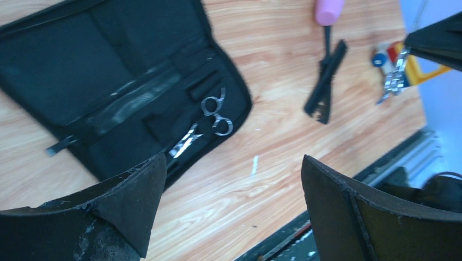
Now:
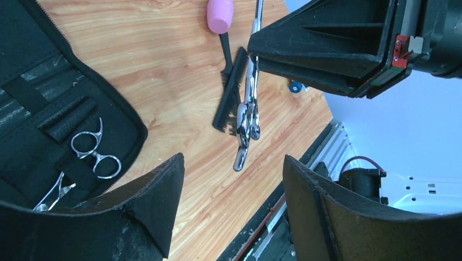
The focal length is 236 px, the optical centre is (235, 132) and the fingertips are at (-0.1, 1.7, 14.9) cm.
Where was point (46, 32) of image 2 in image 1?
[199, 17]
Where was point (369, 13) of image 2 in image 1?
out of view
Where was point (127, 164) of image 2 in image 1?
[235, 128]
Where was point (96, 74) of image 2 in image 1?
[223, 53]
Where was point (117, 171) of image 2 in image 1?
[228, 131]
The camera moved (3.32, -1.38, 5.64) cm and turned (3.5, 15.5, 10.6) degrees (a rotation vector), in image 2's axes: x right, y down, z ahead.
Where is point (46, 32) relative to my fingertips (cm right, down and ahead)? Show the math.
Same point in image 1: (199, 17)
Lens distortion: small
Corrected for the turn = (199, 17) rotated by (-3.5, -15.5, -10.6) degrees = (110, 40)
Disparity in x = 110 - 46 = 64 px
Pixels from centre = 110 - 235 = -125 px
Depth = (focal length * move right - pixels from centre * move ahead) / disparity = (236 * 3.32 - (-125) * 5.64) / 64 = (783.52 - (-705)) / 64 = 1488.52 / 64 = 23.3 cm
Right of the camera ~ -18.9 cm
Down from the camera ~ -10.1 cm
Offset = (right, down, depth) - fingertips = (-18.9, -10.1, 23.3) - (-0.1, 1.7, 14.9) = (-18.8, -11.8, 8.4) cm
Between the fingers? no
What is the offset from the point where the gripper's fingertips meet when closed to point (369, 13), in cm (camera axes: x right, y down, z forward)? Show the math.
Same point in image 1: out of view, so can't triangulate
Estimated depth ~ 14.6 cm
Right of the camera ~ 8.4 cm
Down from the camera ~ -7.5 cm
Offset = (right, down, depth) - fingertips = (8.4, -7.5, 14.6) - (-0.1, 1.7, 14.9) = (8.5, -9.2, -0.3) cm
Between the fingers? no
